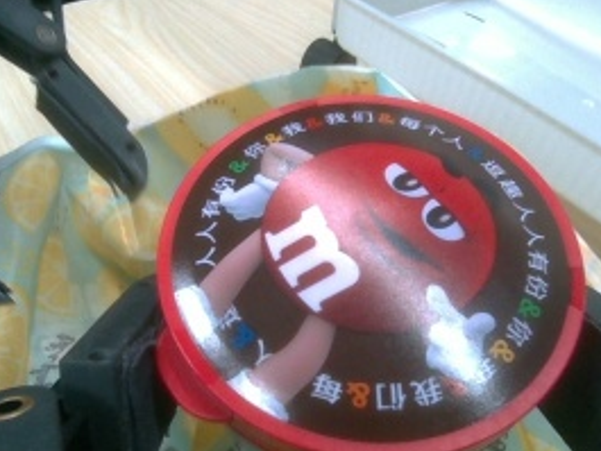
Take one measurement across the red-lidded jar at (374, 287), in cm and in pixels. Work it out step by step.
True span ≈ 6.1 cm
Opposite edges: (159, 287), (581, 287)
Span in pixels = 581 - 159 = 422 px
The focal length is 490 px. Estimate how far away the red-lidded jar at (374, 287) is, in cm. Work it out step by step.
Depth = focal length · true span / span in pixels = 490 · 6.1 / 422 = 7.1 cm
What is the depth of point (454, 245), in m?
0.073
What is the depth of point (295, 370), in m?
0.064
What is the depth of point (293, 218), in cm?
7.5
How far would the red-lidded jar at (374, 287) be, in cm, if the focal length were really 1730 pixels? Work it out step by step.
Depth = focal length · true span / span in pixels = 1730 · 6.1 / 422 = 25.0 cm
